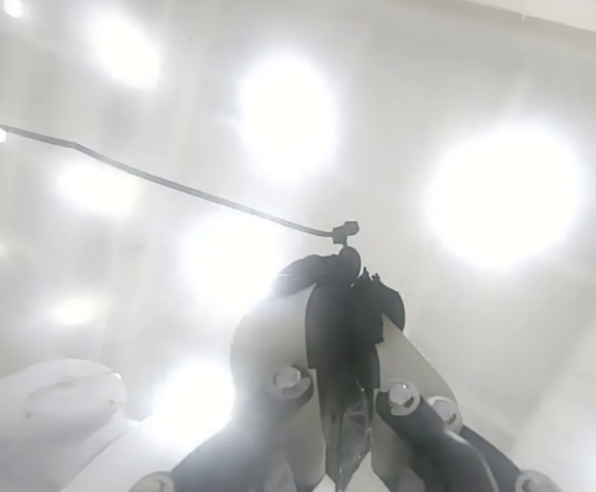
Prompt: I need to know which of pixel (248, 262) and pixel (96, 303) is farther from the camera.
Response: Pixel (96, 303)

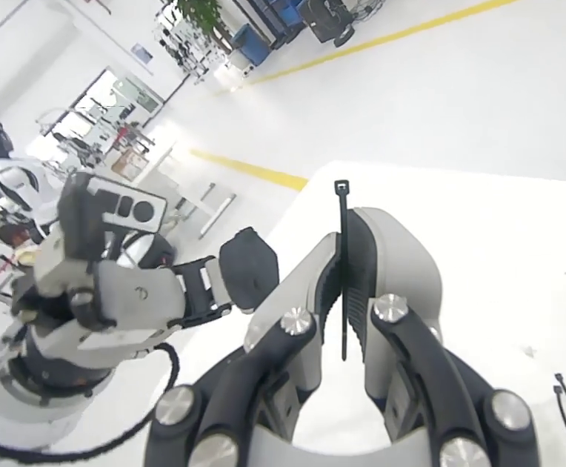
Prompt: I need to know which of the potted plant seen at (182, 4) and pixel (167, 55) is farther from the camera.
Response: Pixel (167, 55)

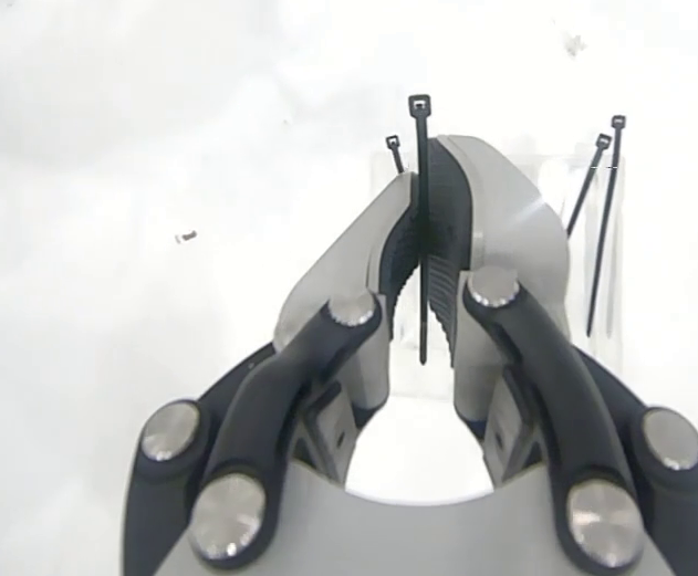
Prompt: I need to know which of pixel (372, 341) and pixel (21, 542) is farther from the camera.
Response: Pixel (21, 542)

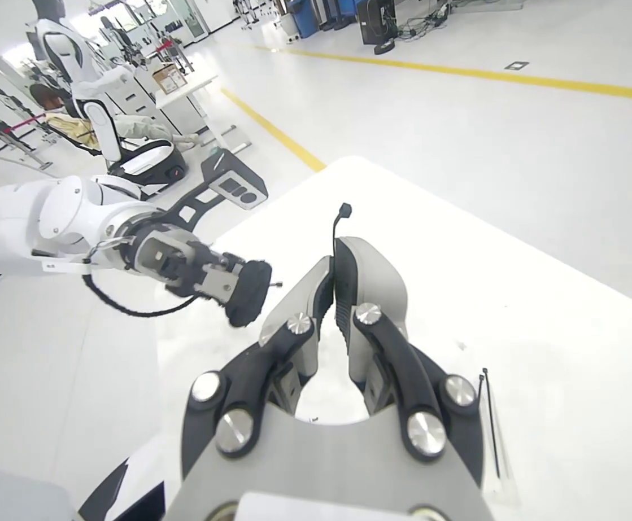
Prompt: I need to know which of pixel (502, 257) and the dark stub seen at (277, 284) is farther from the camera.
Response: The dark stub seen at (277, 284)

